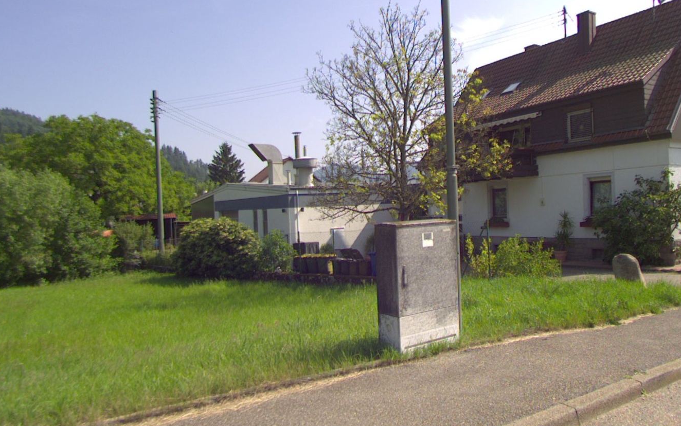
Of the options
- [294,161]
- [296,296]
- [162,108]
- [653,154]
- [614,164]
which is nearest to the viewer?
[296,296]

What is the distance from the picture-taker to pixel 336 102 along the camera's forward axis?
1618 centimetres

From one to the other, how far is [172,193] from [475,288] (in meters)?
42.4

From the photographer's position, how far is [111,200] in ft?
147

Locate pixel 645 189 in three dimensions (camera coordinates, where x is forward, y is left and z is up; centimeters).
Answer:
(1756, -1061, 78)

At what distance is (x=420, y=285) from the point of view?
491 inches

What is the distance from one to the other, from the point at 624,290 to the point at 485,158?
808 cm

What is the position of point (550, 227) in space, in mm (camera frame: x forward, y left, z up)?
(21776, -9019, -577)

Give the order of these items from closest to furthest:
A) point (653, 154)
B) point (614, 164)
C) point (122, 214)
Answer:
point (653, 154), point (614, 164), point (122, 214)

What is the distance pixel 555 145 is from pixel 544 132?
3.50 feet

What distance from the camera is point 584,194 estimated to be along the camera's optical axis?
2037cm

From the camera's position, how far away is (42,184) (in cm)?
2759

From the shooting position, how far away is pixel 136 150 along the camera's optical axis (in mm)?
48891

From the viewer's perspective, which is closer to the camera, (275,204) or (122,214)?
(275,204)

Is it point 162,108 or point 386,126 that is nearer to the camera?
point 386,126

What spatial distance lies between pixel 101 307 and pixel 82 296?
4176 millimetres

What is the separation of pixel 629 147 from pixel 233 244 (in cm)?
1603

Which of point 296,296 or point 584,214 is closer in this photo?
point 296,296

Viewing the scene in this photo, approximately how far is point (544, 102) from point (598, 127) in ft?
8.51

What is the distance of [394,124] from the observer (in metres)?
14.2

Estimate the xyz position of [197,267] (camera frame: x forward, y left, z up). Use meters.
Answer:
(23.71, 6.58, -2.43)

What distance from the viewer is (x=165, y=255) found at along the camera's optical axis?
28890 mm

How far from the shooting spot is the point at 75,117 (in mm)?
45495
